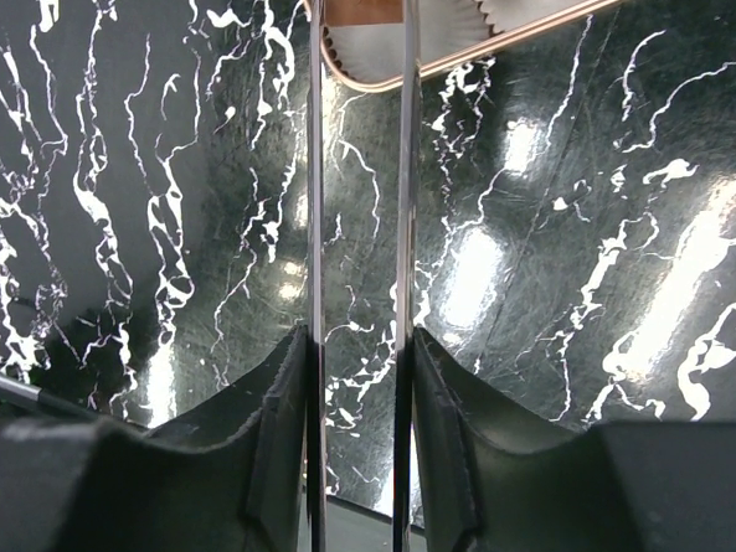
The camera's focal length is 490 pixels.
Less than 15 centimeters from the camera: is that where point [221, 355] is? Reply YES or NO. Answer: NO.
